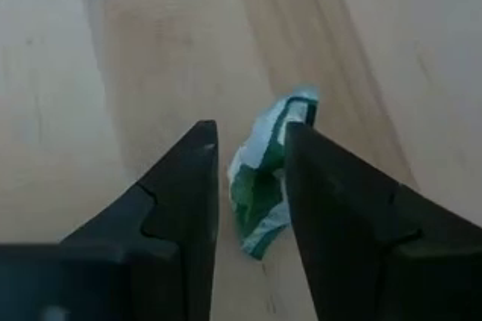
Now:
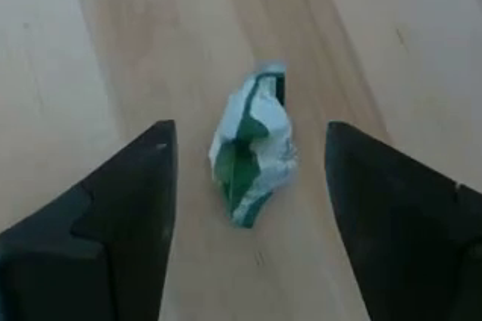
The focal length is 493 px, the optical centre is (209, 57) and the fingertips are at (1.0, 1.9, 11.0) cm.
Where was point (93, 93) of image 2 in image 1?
[98, 115]
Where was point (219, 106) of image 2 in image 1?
[240, 128]
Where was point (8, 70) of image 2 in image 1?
[7, 88]
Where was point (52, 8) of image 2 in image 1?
[58, 23]
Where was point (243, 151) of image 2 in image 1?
[266, 177]
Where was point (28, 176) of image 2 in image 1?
[23, 203]
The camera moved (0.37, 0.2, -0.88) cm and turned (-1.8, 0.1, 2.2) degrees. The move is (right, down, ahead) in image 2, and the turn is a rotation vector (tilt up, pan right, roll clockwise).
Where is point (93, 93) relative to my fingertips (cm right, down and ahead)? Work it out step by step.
Match in image 1: (98, 115)
Lens distortion: small
Corrected for the turn = (98, 115) rotated by (1.8, -0.1, -2.2) degrees = (99, 104)
Shift in y = 104 - 93 = 11 px
Pixels from centre = 104 - 57 = 47 px
Depth = (focal length × move down - pixels from centre × move ahead) / shift = (493 × 0.2 - 47 × (-0.88)) / 11 = (98.6 - (-41.36)) / 11 = 139.96 / 11 = 12.7 cm
Right of the camera = (x - centre x) × depth / focal length = (93 - 209) × 12.7 / 493 = -3.0 cm
Down from the camera = (y - centre y) × depth / focal length = (93 - 57) × 12.7 / 493 = 0.9 cm
From the fingertips = (right, down, depth) - fingertips = (-3.0, 0.9, 12.7) - (1.0, 1.9, 11.0) = (-4.0, -1.0, 1.7) cm
If I closed now, would that point be between the fingertips? no
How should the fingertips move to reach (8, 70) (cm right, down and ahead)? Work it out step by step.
Match in image 1: (7, 88)
Lens distortion: small
Corrected for the turn = (7, 88) rotated by (1.8, -0.1, -2.2) degrees = (7, 80)
Shift in y = 80 - 70 = 10 px
Pixels from centre = 80 - 57 = 23 px
Depth = (focal length × move down - pixels from centre × move ahead) / shift = (493 × 0.2 - 23 × (-0.88)) / 10 = (98.6 - (-20.24)) / 10 = 118.84 / 10 = 11.9 cm
Right of the camera = (x - centre x) × depth / focal length = (8 - 209) × 11.9 / 493 = -4.9 cm
Down from the camera = (y - centre y) × depth / focal length = (70 - 57) × 11.9 / 493 = 0.3 cm
From the fingertips = (right, down, depth) - fingertips = (-4.9, 0.3, 11.9) - (1.0, 1.9, 11.0) = (-5.9, -1.6, 0.9) cm
If I closed now, would that point be between the fingertips? no
